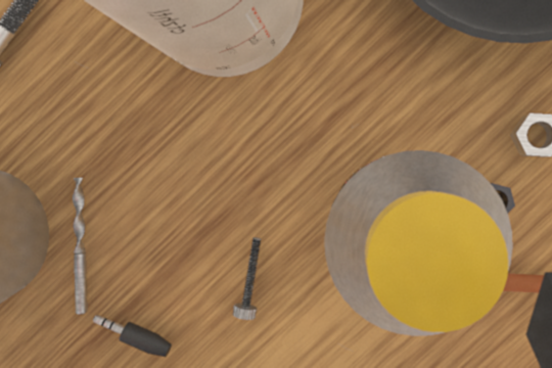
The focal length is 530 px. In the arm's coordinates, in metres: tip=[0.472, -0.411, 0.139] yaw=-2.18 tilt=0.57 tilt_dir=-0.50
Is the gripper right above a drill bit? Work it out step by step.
Drill bit: at (80, 251)
Going straight down, the gripper lands at: (308, 231)
Offset right in the image: about -0.097 m
Offset up in the image: about -0.007 m
Image right, in the arm's axes = (cos(yaw), sin(yaw)) = (cos(-2.18), sin(-2.18)) = (-0.572, -0.820)
Image up, in the arm's axes = (-sin(yaw), cos(yaw)) = (0.820, -0.572)
Move = offset right * image right + offset up * image up = -0.097 * (-0.572, -0.820) + (-0.007) * (0.820, -0.572) = (0.050, 0.084) m
Target = tip + move = (0.472, -0.411) + (0.050, 0.084) = (0.522, -0.327) m
Distance to move = sqrt(0.050^2 + 0.084^2) = 0.098 m
Lined up (within 0.02 m)? 0.098 >= 0.02, so no
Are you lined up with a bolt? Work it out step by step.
Bolt: at (245, 305)
Going straight down, the gripper lands at: (308, 231)
Offset right in the image: about -0.026 m
Offset up in the image: about -0.029 m
Image right, in the arm's axes = (cos(yaw), sin(yaw)) = (cos(-2.18), sin(-2.18)) = (-0.572, -0.820)
Image up, in the arm's axes = (-sin(yaw), cos(yaw)) = (0.820, -0.572)
Move = offset right * image right + offset up * image up = -0.026 * (-0.572, -0.820) + (-0.029) * (0.820, -0.572) = (-0.009, 0.038) m
Target = tip + move = (0.472, -0.411) + (-0.009, 0.038) = (0.463, -0.373) m
Distance to move = sqrt((-0.009)^2 + 0.038^2) = 0.039 m
Lined up (within 0.02 m)? 0.039 >= 0.02, so no
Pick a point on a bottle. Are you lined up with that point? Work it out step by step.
Bottle: at (418, 243)
Going straight down, the gripper lands at: (308, 231)
Offset right in the image: about 0.031 m
Offset up in the image: about 0.008 m (measured in the arm's xy plane; from this camera angle, the point appears below the landing spot)
Image right, in the arm's axes = (cos(yaw), sin(yaw)) = (cos(-2.18), sin(-2.18)) = (-0.572, -0.820)
Image up, in the arm's axes = (-sin(yaw), cos(yaw)) = (0.820, -0.572)
Move = offset right * image right + offset up * image up = 0.031 * (-0.572, -0.820) + 0.008 * (0.820, -0.572) = (-0.011, -0.030) m
Target = tip + move = (0.472, -0.411) + (-0.011, -0.030) = (0.461, -0.441) m
Distance to move = sqrt((-0.011)^2 + (-0.030)^2) = 0.032 m
Lined up (within 0.02 m)? 0.032 >= 0.02, so no
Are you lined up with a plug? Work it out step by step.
Plug: at (137, 336)
Going straight down, the gripper lands at: (308, 231)
Offset right in the image: about -0.071 m
Offset up in the image: about -0.042 m
Image right, in the arm's axes = (cos(yaw), sin(yaw)) = (cos(-2.18), sin(-2.18)) = (-0.572, -0.820)
Image up, in the arm's axes = (-sin(yaw), cos(yaw)) = (0.820, -0.572)
Move = offset right * image right + offset up * image up = -0.071 * (-0.572, -0.820) + (-0.042) * (0.820, -0.572) = (0.006, 0.082) m
Target = tip + move = (0.472, -0.411) + (0.006, 0.082) = (0.478, -0.329) m
Distance to move = sqrt(0.006^2 + 0.082^2) = 0.082 m
Lined up (within 0.02 m)? 0.082 >= 0.02, so no
